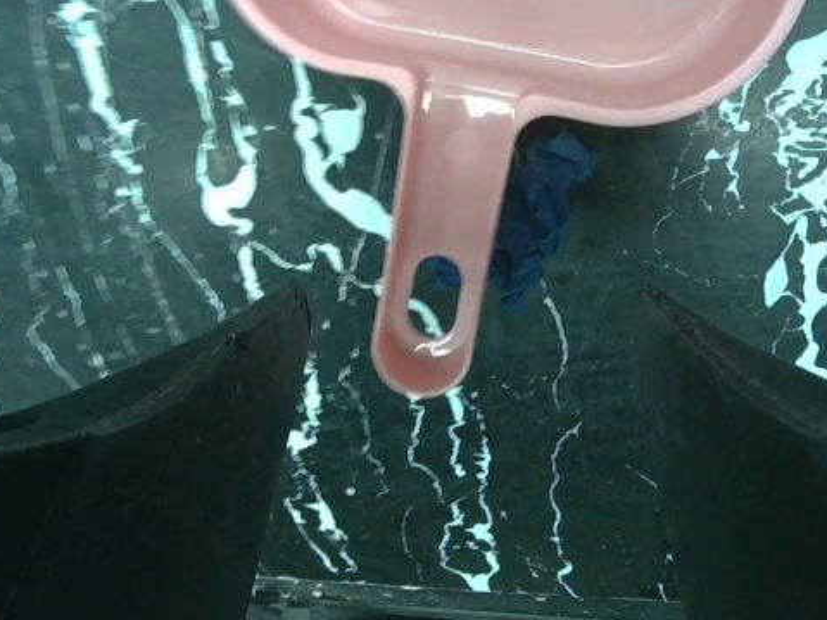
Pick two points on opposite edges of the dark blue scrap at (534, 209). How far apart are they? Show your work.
Physical size ≈ 4.9 cm
Endpoints: (500, 291), (567, 131)
Size in the image = √((567 − 500)² + (291 − 131)²) = 173 px
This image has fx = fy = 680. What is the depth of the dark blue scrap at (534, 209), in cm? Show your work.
Depth = focal length × physical size ÷ size in the image = 680 × 4.9 ÷ 173 = 19.3 cm
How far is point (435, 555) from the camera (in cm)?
27.4
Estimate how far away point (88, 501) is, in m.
0.066
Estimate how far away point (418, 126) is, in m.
0.164
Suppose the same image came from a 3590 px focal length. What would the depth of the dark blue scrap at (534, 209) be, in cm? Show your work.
Depth = focal length × physical size ÷ size in the image = 3590 × 4.9 ÷ 173 = 101.7 cm
